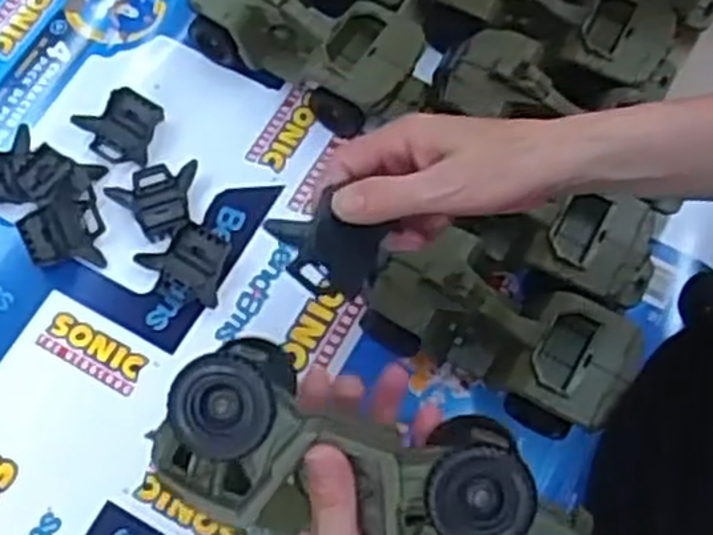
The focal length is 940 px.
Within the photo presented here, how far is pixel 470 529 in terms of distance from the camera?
1.251ft

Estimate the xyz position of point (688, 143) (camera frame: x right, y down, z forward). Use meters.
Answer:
(0.161, -0.060, 0.458)

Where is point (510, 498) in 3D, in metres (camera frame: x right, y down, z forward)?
(0.062, 0.093, 0.380)

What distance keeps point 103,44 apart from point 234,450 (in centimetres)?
46.1

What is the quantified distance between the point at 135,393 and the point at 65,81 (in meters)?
0.26

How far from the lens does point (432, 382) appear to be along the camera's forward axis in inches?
25.71

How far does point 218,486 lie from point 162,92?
0.40m

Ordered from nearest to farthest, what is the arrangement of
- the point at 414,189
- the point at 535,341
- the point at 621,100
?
the point at 414,189 < the point at 535,341 < the point at 621,100

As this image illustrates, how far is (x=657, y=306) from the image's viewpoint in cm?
67.2

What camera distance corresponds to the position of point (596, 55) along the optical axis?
674mm

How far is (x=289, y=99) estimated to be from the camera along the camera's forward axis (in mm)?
724

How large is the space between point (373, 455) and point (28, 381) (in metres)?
0.34

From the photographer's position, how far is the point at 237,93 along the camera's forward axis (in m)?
0.73

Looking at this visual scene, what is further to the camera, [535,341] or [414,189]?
[535,341]

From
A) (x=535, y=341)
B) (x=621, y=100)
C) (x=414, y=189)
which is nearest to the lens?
(x=414, y=189)

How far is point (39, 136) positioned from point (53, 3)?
13.3cm

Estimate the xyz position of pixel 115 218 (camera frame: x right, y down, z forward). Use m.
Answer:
(-0.175, -0.035, 0.678)

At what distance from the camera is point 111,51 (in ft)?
2.42

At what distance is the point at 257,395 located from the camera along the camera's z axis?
0.39 metres

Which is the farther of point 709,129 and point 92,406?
point 92,406

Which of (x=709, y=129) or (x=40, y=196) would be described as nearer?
(x=709, y=129)

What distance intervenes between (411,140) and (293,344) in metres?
0.24

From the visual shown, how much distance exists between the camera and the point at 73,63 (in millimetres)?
740
